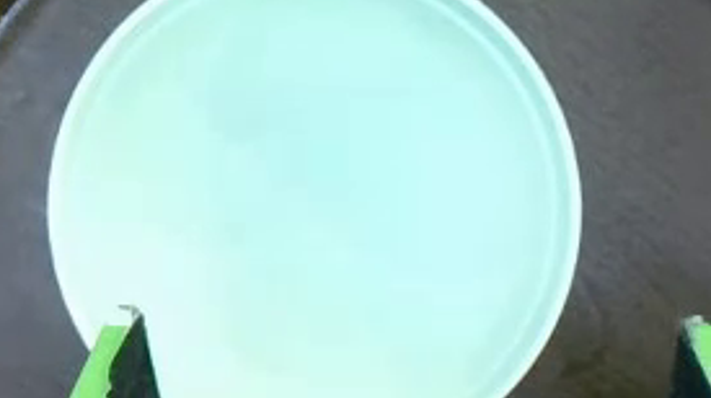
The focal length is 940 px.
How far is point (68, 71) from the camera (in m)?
0.242
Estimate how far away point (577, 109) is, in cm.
25.7
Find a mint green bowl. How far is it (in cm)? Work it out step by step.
Position in the image: (314, 161)
Endpoints: (129, 18), (505, 394)
Apparent size = sqrt((505 - 129)^2 + (394 - 18)^2) = 532 px
Physical size: about 11.1 cm
Distance = focal length * physical size / apparent size = 940 * 11.1 / 532 = 19.6 cm
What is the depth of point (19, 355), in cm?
22.6
